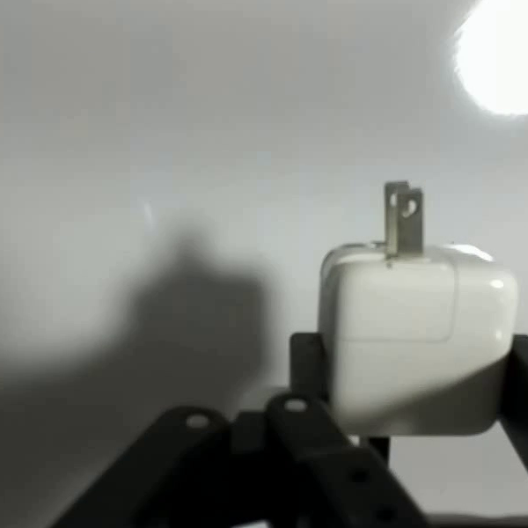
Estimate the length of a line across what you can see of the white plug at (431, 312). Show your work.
True size ~ 4.5 cm
Opposite edges: (318, 305), (516, 318)
Size in the image = sqrt((516 - 318)**2 + (318 - 305)**2) = 198 px
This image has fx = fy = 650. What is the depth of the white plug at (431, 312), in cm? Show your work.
Depth = focal length * true size / size in the image = 650 * 4.5 / 198 = 14.8 cm
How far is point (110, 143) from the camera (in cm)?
23.7
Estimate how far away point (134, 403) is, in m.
0.258
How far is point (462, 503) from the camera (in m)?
0.290
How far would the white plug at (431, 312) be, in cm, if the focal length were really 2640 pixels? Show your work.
Depth = focal length * true size / size in the image = 2640 * 4.5 / 198 = 60.0 cm
